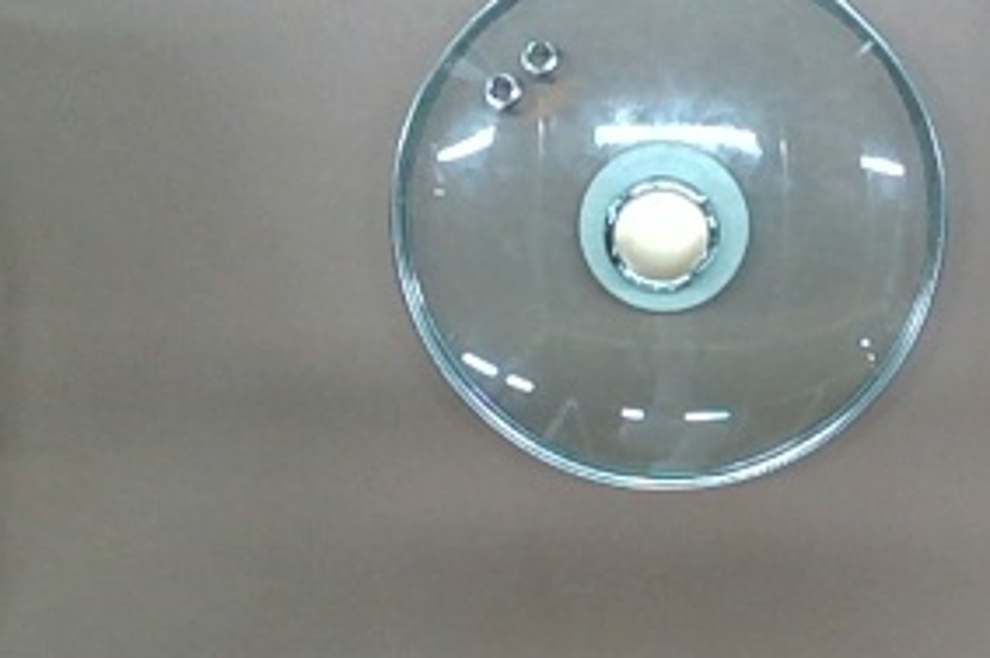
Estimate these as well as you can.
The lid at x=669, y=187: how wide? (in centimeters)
23.9
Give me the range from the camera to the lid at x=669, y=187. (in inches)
22.1
